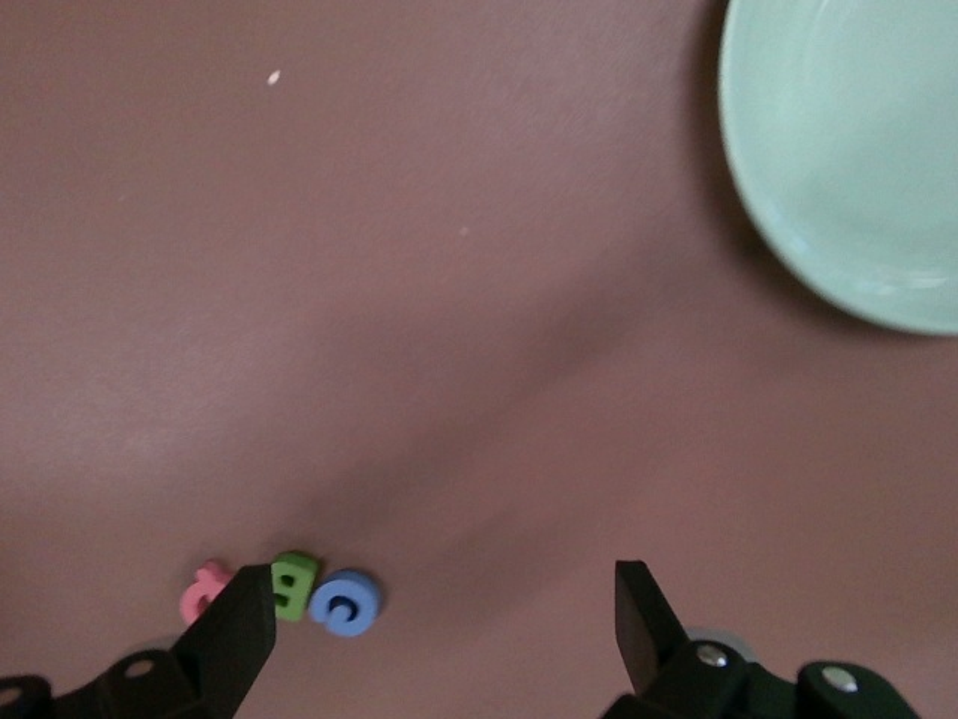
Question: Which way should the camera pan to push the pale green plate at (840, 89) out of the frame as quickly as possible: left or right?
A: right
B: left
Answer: B: left

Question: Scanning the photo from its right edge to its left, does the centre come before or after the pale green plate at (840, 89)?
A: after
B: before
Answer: A: after

